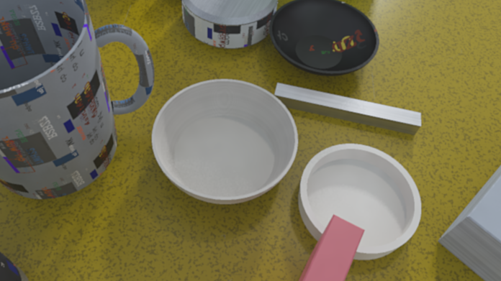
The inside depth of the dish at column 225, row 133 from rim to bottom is 0.028 metres.
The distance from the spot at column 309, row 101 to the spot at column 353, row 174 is 0.067 metres.
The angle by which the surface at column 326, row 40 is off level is 2 degrees.
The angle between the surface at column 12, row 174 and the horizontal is 87 degrees.
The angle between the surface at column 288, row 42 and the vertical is 56 degrees.
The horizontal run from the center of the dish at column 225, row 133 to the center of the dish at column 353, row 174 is 0.098 metres.
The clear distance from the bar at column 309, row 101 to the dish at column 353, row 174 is 0.033 metres.
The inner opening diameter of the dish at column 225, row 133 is 0.095 metres.
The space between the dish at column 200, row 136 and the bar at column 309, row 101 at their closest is 0.019 metres.
